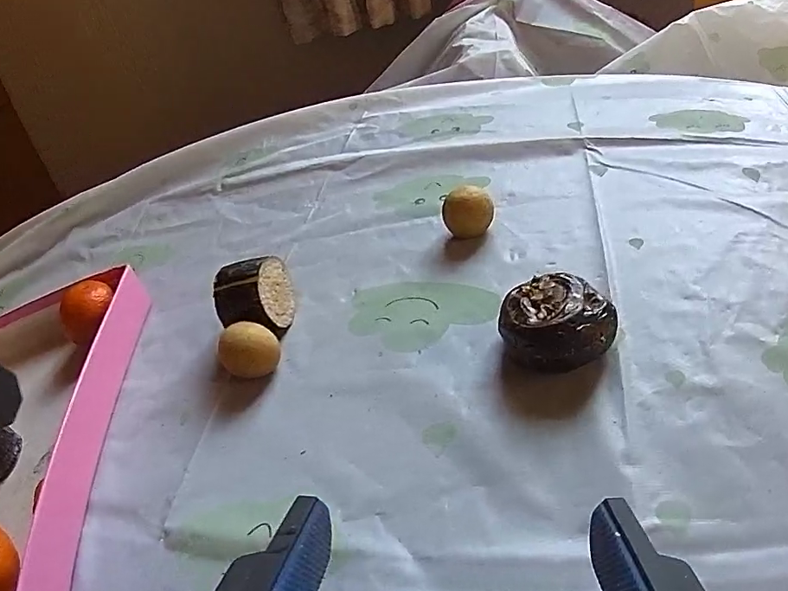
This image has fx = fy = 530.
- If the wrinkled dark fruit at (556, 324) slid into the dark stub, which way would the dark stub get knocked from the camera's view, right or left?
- Left
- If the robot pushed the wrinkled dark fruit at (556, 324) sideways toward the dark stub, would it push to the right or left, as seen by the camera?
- Left
